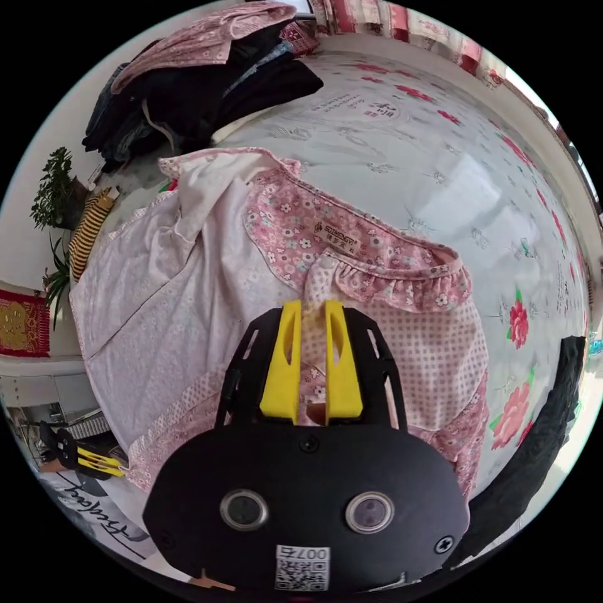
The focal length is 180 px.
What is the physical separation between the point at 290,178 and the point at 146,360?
30.1 centimetres

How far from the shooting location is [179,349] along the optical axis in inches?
6.85

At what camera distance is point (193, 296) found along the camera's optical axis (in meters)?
0.179

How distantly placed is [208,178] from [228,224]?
60mm

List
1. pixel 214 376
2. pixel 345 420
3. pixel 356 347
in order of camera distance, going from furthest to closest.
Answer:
pixel 214 376, pixel 356 347, pixel 345 420

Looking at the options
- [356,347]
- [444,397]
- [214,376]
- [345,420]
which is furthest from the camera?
[214,376]

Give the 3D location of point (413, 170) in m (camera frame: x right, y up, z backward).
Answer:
(0.162, 0.194, -0.175)

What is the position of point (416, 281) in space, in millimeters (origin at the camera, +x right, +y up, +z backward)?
(104, 23, -137)

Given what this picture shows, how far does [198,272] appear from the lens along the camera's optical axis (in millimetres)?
180

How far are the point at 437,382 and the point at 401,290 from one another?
0.294 ft

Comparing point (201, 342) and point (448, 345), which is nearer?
point (448, 345)

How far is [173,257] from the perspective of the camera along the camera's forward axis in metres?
0.180

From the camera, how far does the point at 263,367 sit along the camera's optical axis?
0.243 feet

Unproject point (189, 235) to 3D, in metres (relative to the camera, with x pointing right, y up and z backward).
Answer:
(-0.124, 0.079, -0.166)

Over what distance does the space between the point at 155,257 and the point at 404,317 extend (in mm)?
288

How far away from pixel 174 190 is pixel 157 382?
30.2cm

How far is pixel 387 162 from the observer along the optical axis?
18.1 centimetres

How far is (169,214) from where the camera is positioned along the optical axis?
0.595ft

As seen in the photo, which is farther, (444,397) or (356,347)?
(444,397)

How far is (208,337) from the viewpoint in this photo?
0.553ft

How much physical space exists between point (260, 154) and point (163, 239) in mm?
163

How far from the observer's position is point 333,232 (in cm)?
16.0

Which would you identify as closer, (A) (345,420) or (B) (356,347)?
(A) (345,420)
